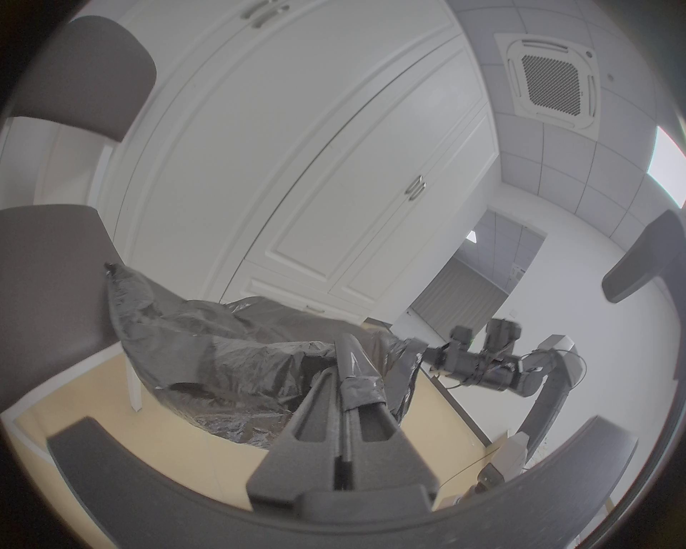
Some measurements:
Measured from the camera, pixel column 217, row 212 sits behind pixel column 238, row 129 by 9.1 centimetres.
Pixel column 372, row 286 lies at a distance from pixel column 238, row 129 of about 85.2 centimetres.
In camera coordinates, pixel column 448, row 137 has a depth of 62.7 centimetres.
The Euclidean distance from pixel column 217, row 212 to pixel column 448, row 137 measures 94.3 centimetres.
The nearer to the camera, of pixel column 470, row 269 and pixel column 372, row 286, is pixel column 372, row 286.
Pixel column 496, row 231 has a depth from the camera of 317.6 centimetres.
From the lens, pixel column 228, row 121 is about 32.0 centimetres away.
